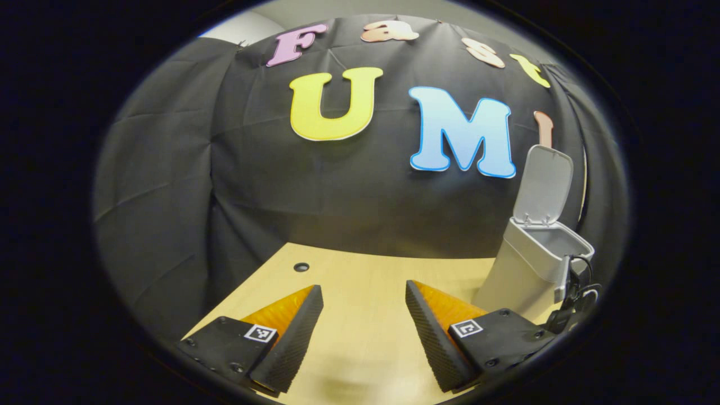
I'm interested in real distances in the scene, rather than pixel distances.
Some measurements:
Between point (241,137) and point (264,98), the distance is 20.6cm.
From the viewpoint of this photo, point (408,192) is 56.1cm away.
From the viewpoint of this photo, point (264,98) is 50.7cm away.
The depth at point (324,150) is 55.5cm.
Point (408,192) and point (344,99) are 40.6cm apart.
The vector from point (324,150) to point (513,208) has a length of 73.0cm.
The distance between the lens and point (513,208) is 50.0cm.
